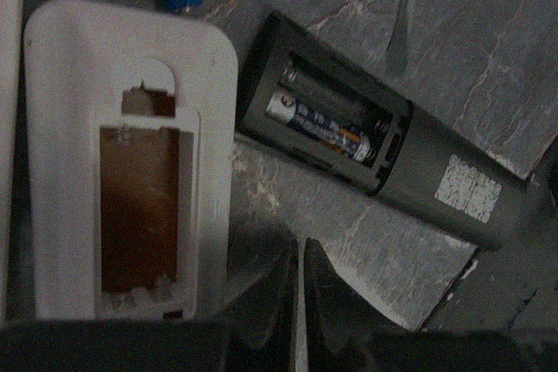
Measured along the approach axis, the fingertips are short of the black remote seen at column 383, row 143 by 2.8 cm.
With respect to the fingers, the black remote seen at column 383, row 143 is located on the right.
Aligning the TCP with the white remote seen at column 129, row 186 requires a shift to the left.
